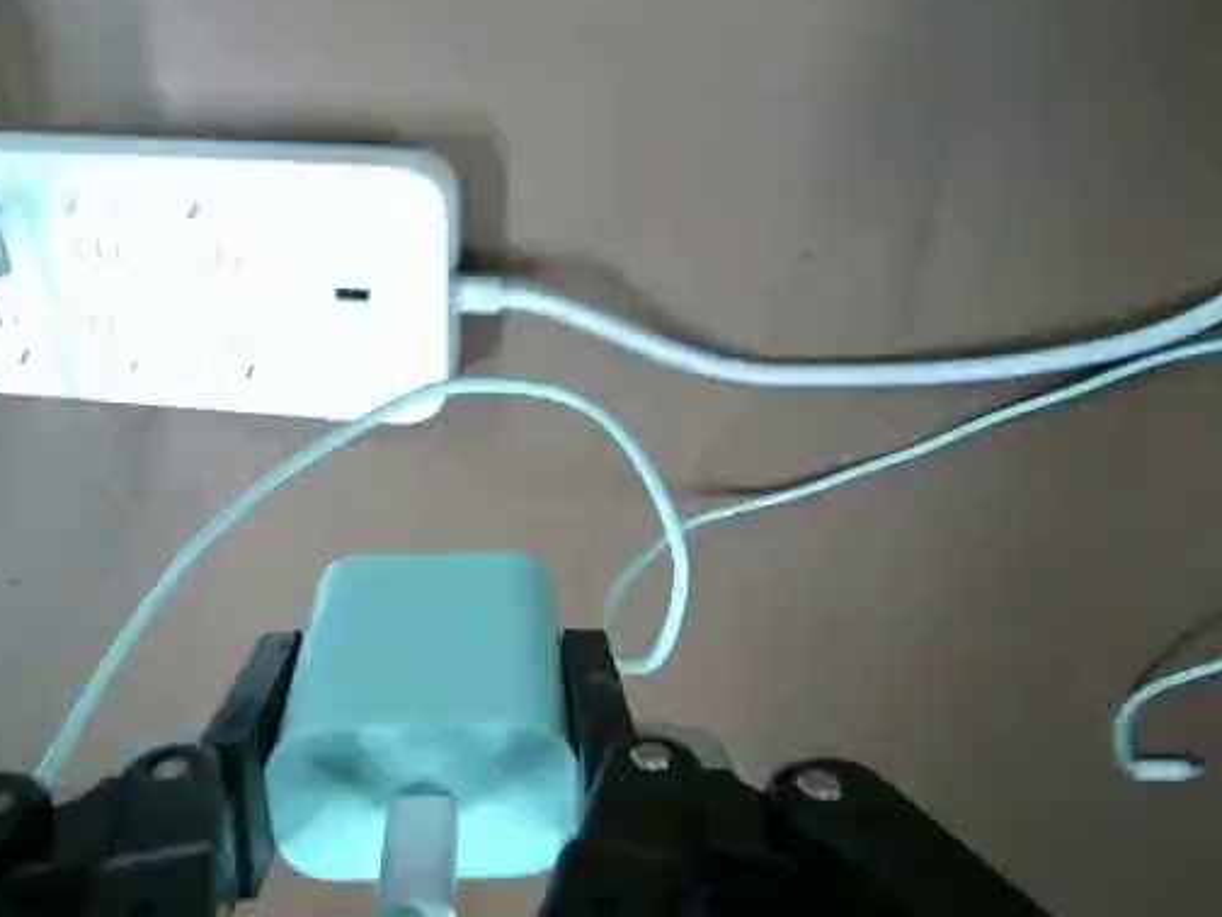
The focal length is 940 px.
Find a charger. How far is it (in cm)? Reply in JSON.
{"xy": [427, 675], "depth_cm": 12.9}
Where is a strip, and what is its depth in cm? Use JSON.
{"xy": [185, 270], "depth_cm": 30.2}
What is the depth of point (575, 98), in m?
0.30
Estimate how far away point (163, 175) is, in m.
0.29
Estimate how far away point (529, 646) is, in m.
0.14
